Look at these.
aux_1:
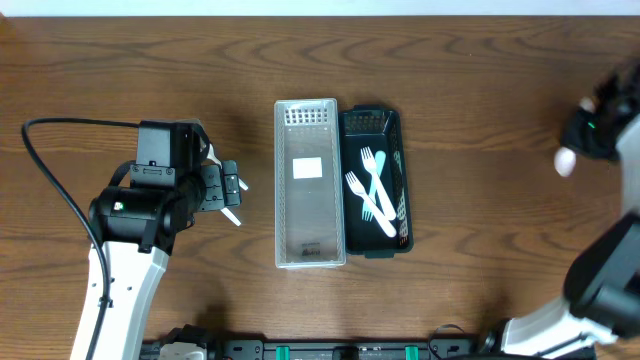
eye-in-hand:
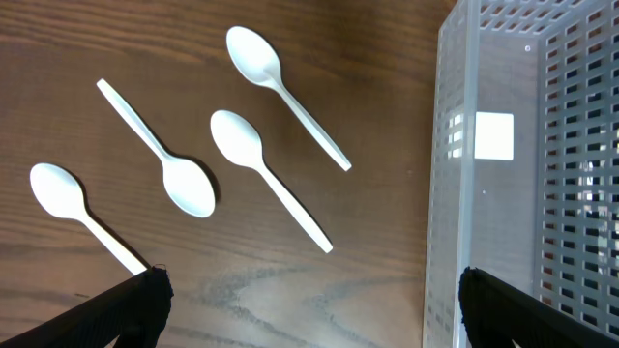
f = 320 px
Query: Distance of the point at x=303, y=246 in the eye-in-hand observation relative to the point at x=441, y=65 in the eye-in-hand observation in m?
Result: around 0.212 meters
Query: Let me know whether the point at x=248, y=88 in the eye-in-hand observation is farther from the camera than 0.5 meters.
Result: nope
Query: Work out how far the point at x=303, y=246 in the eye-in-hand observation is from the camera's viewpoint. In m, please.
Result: around 0.294 meters
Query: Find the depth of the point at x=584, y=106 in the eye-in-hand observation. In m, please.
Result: around 0.259 meters
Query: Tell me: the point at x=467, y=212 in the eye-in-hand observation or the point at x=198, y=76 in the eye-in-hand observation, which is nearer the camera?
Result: the point at x=467, y=212 in the eye-in-hand observation
